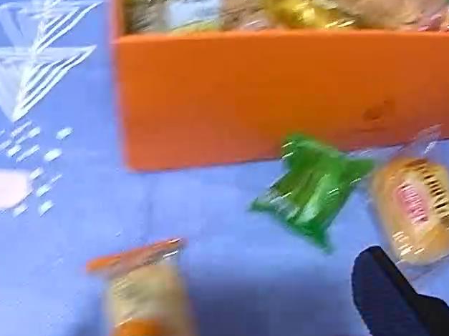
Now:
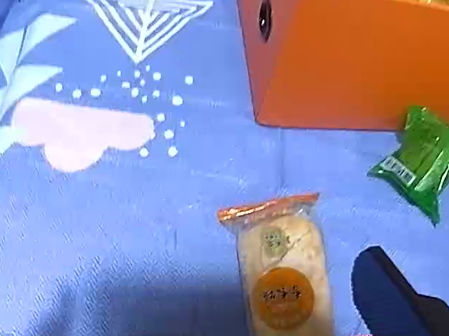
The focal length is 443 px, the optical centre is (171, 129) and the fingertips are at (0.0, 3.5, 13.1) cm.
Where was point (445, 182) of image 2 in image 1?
[335, 209]
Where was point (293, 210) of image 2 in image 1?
[157, 258]
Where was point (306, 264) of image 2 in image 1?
[165, 313]
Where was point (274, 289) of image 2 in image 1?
out of view
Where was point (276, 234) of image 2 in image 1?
[130, 285]
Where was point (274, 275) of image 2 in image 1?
[128, 326]
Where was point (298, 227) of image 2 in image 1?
[159, 276]
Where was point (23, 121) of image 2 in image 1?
out of view
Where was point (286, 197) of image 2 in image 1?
[150, 245]
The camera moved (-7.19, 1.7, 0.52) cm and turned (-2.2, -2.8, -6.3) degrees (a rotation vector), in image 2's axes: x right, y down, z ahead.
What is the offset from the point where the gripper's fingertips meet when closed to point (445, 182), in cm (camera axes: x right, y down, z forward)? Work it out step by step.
In image 1: (335, 209)
Lens distortion: too large to triangulate
Depth by eye ≈ 24.4 cm
Right of the camera ≈ 17.6 cm
Down from the camera ≈ 3.4 cm
Offset = (right, down, depth) − fingertips = (17.6, 3.4, 24.4) − (0.0, 3.5, 13.1) = (17.6, -0.1, 11.3) cm
Between the fingers? no
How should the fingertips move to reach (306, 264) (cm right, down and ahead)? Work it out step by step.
In image 1: (165, 313)
Lens distortion: too large to triangulate
Depth by eye ≈ 21.0 cm
Right of the camera ≈ 6.9 cm
Down from the camera ≈ 6.9 cm
Offset = (right, down, depth) − fingertips = (6.9, 6.9, 21.0) − (0.0, 3.5, 13.1) = (6.9, 3.4, 7.9) cm
Between the fingers? no
